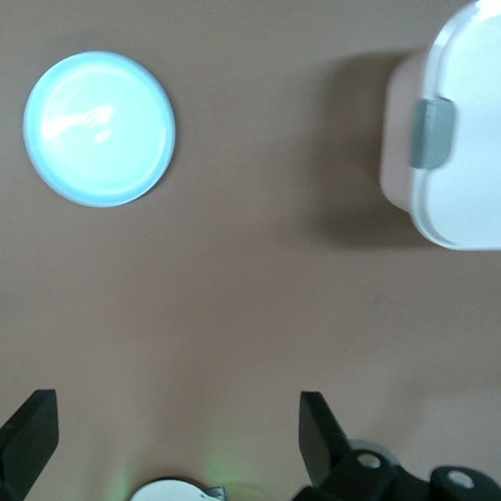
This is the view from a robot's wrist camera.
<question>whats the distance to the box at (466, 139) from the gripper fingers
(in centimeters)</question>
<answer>Approximately 39.9 cm.</answer>
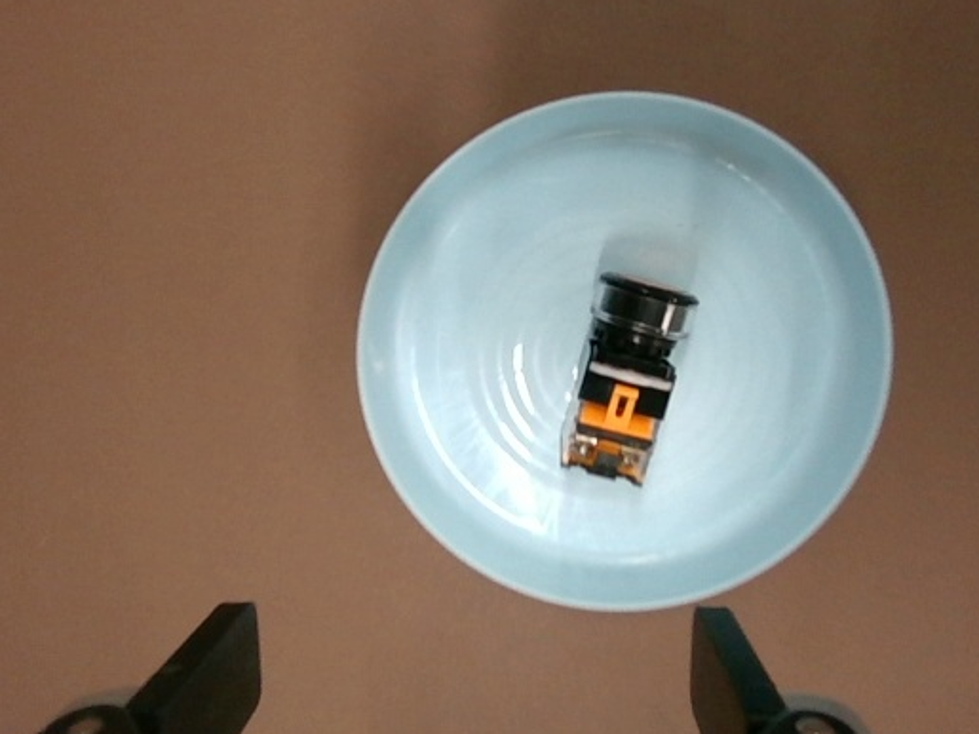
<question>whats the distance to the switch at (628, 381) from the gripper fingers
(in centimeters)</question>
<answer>Approximately 10.5 cm.</answer>
